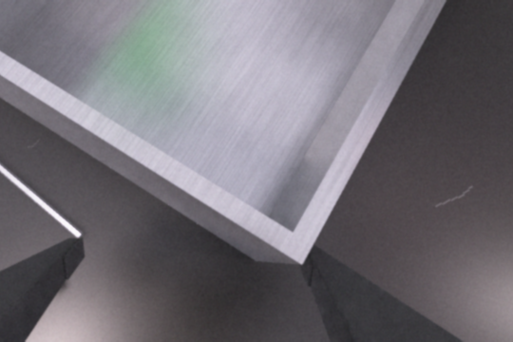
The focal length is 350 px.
teleop check: sideways distance from claw to the driver bit near column 24, row 187, in cm? 8.6 centimetres left.
Which direction along each gripper axis, and how far, to get the fingertips on point column 118, row 60, in cm? 4.6 centimetres left; 6.5 centimetres up; 8.6 centimetres forward.
How far away is point column 463, row 274 from the hand's fingertips, in cm? 13.7 centimetres.
How far must I push the gripper forward so the fingertips line up with the driver bit near column 24, row 187, in cm? 4.8 centimetres.
How far vertically does the driver bit near column 24, row 187 sit from the gripper's forward line, in the gripper's own frame, in cm? 0.5 centimetres up.
